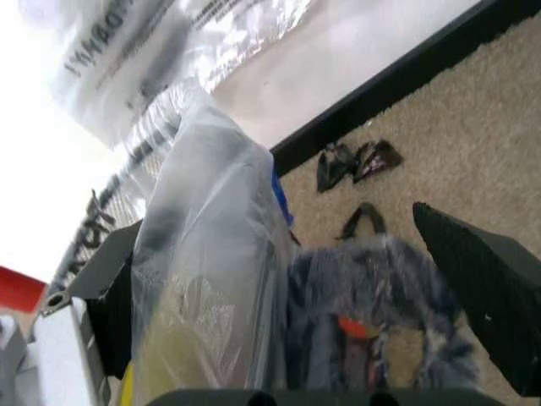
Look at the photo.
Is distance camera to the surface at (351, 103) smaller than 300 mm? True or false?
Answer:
False
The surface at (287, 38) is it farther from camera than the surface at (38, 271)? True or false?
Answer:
False
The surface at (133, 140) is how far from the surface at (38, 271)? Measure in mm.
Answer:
754 mm
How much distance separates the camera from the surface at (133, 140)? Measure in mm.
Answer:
216 mm
